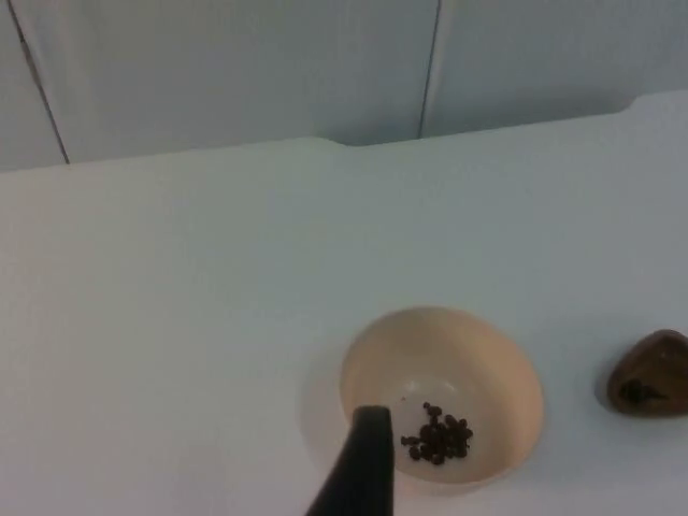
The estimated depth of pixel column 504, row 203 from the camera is 697 millimeters.
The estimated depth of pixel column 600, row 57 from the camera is 781 millimeters.
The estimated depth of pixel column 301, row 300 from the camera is 597 millimeters.
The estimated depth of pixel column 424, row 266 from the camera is 633 millimeters.
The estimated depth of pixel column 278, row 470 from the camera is 490 millimeters.
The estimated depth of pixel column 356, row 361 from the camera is 493 millimeters.
